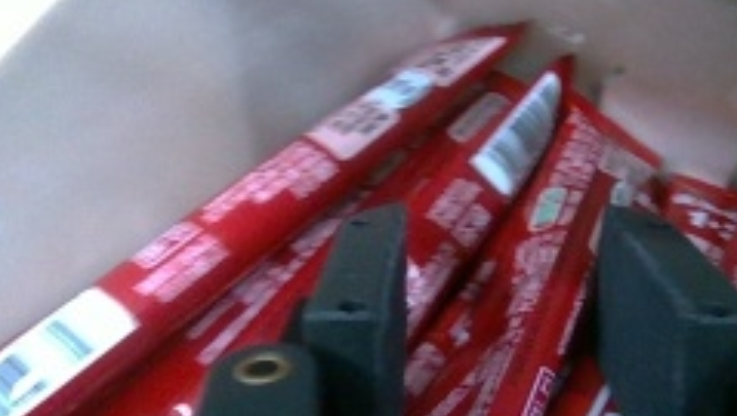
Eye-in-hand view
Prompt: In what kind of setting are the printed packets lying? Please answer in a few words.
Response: Piled against a pale, plain surface

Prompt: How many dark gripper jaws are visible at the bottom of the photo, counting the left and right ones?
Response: Two dark gripper jaws are visible.

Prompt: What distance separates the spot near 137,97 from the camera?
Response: roughly 10.9 centimeters

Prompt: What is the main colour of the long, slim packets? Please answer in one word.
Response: Red

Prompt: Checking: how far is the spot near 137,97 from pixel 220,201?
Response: roughly 2.0 centimeters

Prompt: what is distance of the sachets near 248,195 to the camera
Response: roughly 11.0 centimeters

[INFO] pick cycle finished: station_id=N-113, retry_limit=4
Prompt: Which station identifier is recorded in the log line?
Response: The station identifier recorded in the log line is N-113.

